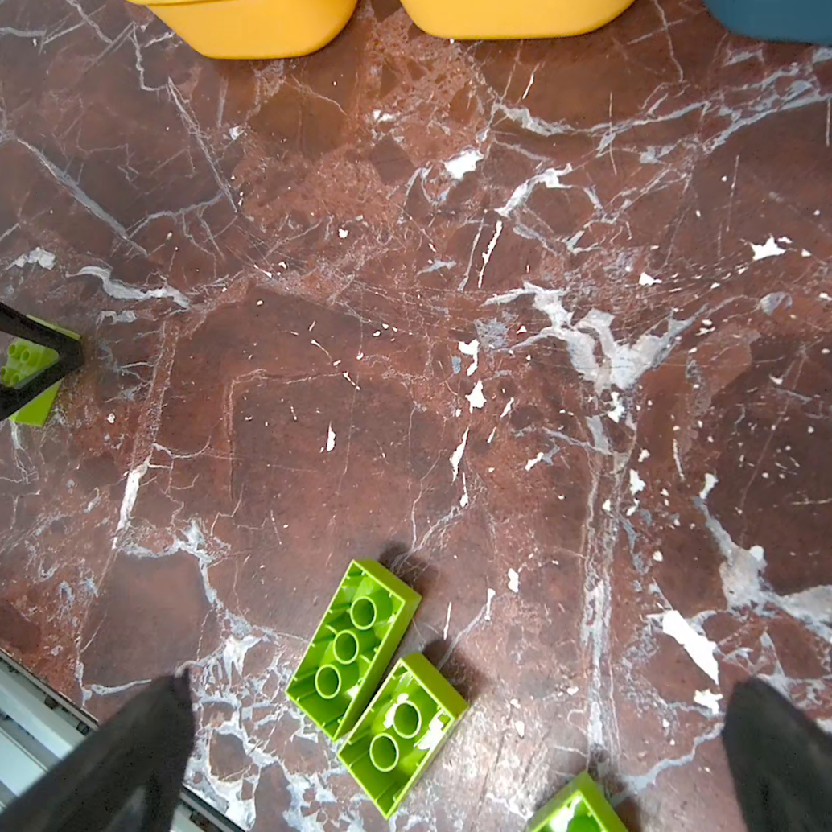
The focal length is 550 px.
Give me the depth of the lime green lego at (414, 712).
The lime green lego at (414, 712) has a depth from the camera of 233 millimeters.
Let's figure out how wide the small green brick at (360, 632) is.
The physical width of the small green brick at (360, 632) comes out to 38 millimeters.
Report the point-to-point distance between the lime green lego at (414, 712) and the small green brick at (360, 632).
The estimated distance from the small green brick at (360, 632) to the lime green lego at (414, 712) is 39 millimeters.
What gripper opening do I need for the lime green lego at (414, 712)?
The estimated width of the lime green lego at (414, 712) is 34 millimeters.
